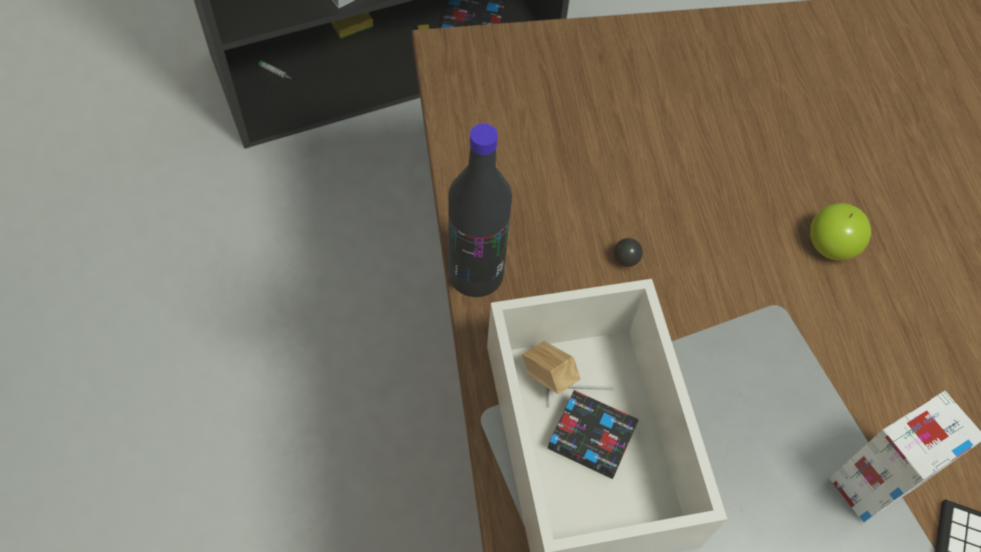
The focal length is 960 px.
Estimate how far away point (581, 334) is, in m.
1.25
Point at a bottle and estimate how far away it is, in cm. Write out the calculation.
Position in the image: (478, 218)
Edges: (448, 209), (510, 210)
Size in pixels = √((510 - 448)² + (210 - 209)²) = 62 px
Real size ≈ 7.3 cm
Depth = focal length · real size / size in pixels = 960 · 7.3 / 62 = 113.0 cm
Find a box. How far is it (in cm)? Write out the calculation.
Position in the image: (593, 434)
Edges: (560, 419), (625, 449)
Size in pixels = √((625 - 560)² + (449 - 419)²) = 72 px
Real size ≈ 8.6 cm
Depth = focal length · real size / size in pixels = 960 · 8.6 / 72 = 114.7 cm
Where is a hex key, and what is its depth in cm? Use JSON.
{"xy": [576, 387], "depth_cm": 121.9}
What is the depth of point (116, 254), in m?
2.04
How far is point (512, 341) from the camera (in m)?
1.22
